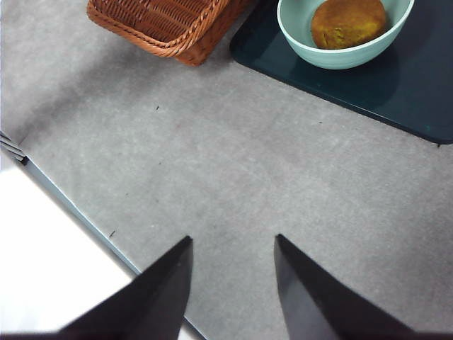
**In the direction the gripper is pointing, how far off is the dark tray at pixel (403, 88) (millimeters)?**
approximately 206 millimeters

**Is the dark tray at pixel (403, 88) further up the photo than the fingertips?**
yes

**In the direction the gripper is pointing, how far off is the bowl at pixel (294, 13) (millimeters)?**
approximately 263 millimeters

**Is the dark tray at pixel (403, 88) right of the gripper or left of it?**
right

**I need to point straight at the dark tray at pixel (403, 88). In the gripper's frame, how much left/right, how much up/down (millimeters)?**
right: 162 millimeters, up: 33 millimeters

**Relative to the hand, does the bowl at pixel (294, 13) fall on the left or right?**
right

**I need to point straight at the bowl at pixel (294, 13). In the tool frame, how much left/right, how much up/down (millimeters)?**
right: 64 millimeters, up: 102 millimeters

